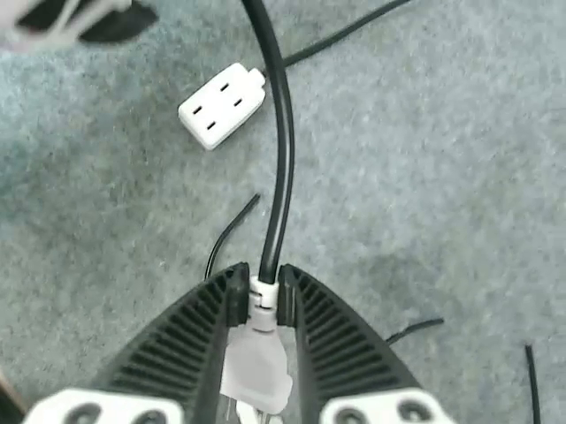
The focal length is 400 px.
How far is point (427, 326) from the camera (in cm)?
29.0
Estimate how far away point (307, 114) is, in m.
0.278
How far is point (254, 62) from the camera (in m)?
0.271
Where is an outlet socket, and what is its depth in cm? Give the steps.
Location: (220, 104)
Edges: (190, 132), (260, 72)
Apparent size = sqrt((260 - 190)^2 + (132 - 72)^2) = 92 px
Real size: about 6.0 cm
Distance = focal length * real size / apparent size = 400 * 6.0 / 92 = 26.1 cm
